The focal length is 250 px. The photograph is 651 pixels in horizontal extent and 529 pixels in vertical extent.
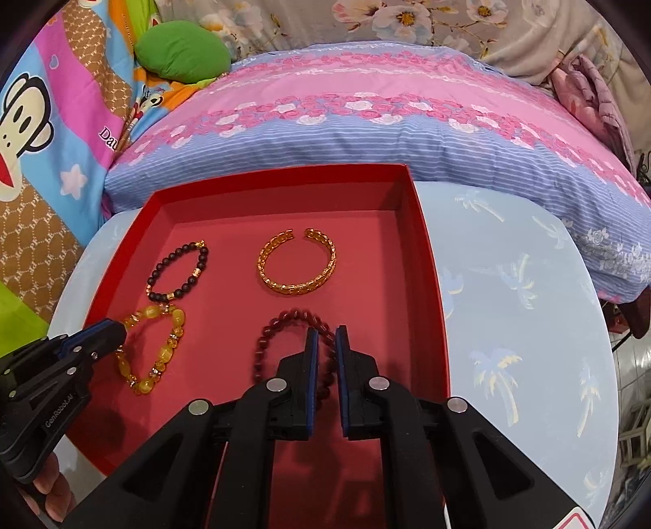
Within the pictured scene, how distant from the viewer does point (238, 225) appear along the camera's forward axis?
8.66 inches

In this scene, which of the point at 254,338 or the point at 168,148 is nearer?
the point at 254,338

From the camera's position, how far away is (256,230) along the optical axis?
21.3cm

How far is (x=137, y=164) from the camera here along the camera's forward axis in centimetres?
28.8

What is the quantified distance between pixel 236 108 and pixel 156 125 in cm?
24.6

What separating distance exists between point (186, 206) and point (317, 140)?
154 millimetres

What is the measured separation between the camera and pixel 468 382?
126 mm

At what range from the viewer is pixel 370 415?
0.070 meters

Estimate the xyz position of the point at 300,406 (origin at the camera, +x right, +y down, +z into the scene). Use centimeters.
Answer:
(-0.8, 4.2, 7.2)

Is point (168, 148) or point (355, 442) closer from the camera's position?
point (355, 442)

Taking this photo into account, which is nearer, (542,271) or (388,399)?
(388,399)

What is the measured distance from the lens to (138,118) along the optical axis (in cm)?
36.4

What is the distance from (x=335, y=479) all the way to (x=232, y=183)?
227 mm

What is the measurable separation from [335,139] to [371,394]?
251 mm

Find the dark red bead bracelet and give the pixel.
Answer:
(281, 326)

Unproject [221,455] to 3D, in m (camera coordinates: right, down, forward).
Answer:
(-0.033, 0.058, 0.060)

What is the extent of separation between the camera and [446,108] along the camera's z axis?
10.94 inches

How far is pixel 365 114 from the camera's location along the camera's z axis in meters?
0.266
